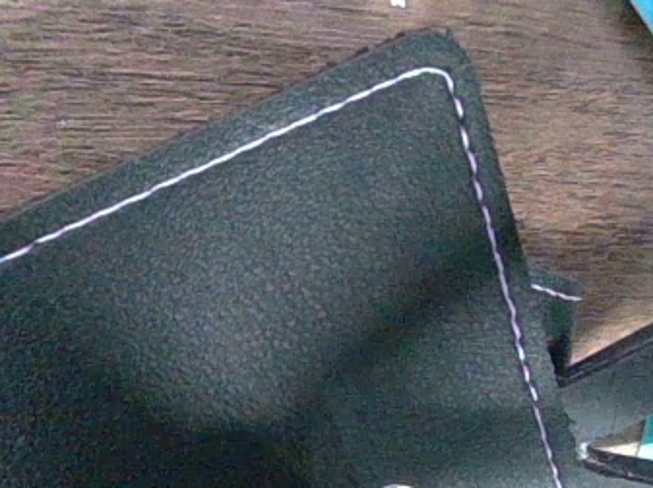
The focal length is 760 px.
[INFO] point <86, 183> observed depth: 7.2 centimetres
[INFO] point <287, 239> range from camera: 7.7 centimetres
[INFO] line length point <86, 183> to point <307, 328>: 2.6 centimetres
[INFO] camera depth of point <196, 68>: 9.5 centimetres
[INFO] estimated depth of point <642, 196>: 12.4 centimetres
